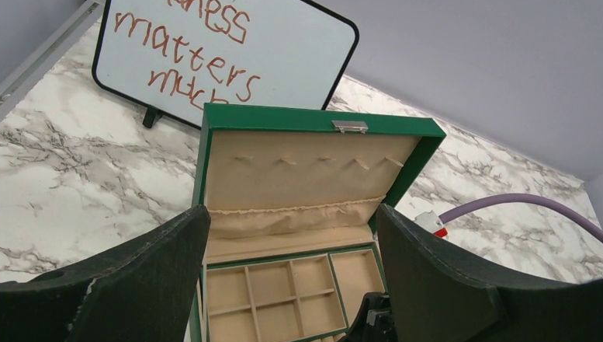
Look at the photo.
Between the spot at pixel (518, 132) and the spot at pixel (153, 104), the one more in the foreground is the spot at pixel (153, 104).
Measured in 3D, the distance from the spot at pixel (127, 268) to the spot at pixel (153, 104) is 421 mm.
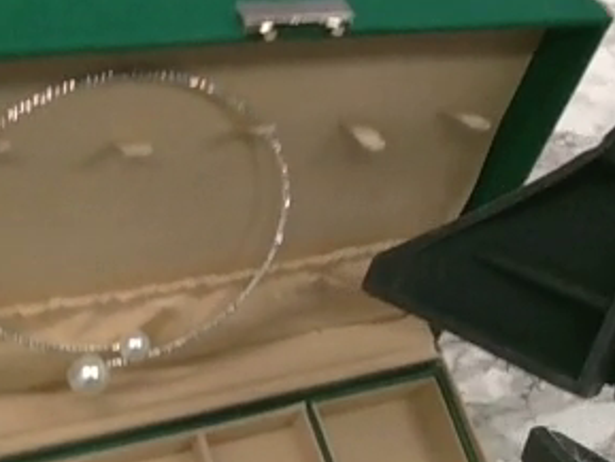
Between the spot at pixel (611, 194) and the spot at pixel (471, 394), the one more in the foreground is the spot at pixel (611, 194).
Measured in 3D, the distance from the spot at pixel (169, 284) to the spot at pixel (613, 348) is 163 mm.
